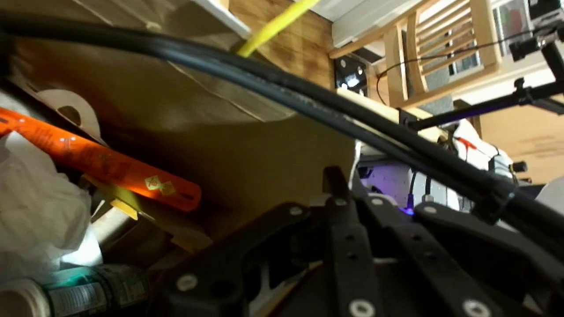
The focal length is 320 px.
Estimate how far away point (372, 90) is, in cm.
209.1
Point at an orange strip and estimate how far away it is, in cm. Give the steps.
Pixel: (119, 163)
Endpoints: (91, 177), (103, 146)
Apparent size = √((103 − 91)² + (177 − 146)²) = 33 px
Real size ≈ 2.4 cm
Depth = focal length × real size ÷ apparent size = 320 × 2.4 ÷ 33 = 23.3 cm
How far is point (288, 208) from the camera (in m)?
0.120
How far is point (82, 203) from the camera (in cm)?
22.4
